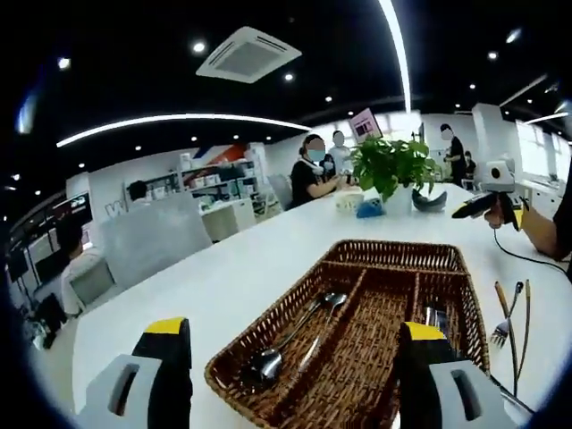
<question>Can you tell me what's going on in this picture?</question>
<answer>A gripper is held over a woven basket with cutlery in it on a long table, in a bright office with a dark ceiling where several people are sitting or standing.</answer>
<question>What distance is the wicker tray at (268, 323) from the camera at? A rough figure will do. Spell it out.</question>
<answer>Eight inches.</answer>
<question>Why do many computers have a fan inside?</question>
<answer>The fan moves air over the hot parts to keep them from overheating.</answer>
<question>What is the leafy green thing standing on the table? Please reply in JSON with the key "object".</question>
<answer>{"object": "potted plant"}</answer>
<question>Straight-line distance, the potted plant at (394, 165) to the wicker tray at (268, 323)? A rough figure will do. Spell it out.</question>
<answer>Twenty-four inches.</answer>
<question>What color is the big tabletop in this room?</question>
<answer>The tabletop is white.</answer>
